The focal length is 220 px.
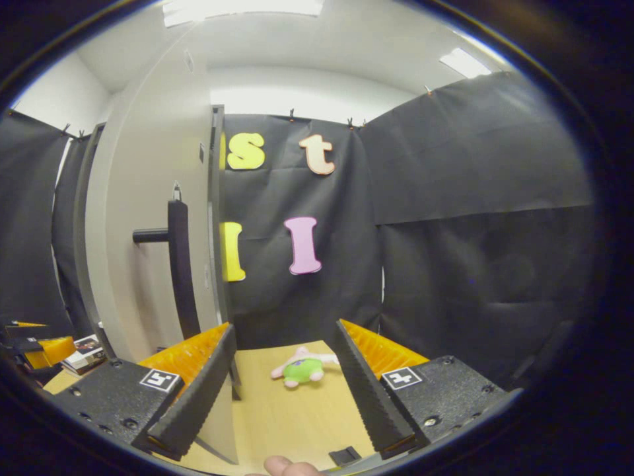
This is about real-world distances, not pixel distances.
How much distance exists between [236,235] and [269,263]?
0.225 metres

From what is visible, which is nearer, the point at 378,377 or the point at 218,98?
the point at 378,377

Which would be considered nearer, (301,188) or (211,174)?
(211,174)

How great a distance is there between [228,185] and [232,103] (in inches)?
29.64

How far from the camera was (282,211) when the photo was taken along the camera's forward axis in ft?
3.502

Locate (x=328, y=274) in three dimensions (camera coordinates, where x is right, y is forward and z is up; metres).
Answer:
(0.063, 1.087, -0.210)

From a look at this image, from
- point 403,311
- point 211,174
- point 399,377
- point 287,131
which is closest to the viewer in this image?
point 399,377

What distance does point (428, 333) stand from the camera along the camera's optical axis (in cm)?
82.3

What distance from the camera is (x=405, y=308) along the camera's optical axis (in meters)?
0.973

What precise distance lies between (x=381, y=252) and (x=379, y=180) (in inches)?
18.10

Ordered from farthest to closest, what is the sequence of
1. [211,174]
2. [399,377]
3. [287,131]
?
[287,131] > [211,174] > [399,377]

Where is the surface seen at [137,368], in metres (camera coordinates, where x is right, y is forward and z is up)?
(-0.074, 0.050, -0.066)

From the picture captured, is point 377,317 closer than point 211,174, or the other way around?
point 211,174

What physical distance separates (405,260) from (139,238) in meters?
1.066

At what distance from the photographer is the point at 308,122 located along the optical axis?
3.937 ft

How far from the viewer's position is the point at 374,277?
1145 mm

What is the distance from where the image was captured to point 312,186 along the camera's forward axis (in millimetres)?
1131

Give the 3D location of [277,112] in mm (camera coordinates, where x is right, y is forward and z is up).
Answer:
(-221, 1171, 954)

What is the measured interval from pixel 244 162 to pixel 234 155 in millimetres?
75

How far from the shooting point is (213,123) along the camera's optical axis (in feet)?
1.443

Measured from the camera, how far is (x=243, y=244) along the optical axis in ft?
3.237

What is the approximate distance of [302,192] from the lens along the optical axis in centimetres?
111.1

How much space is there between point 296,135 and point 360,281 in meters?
1.030
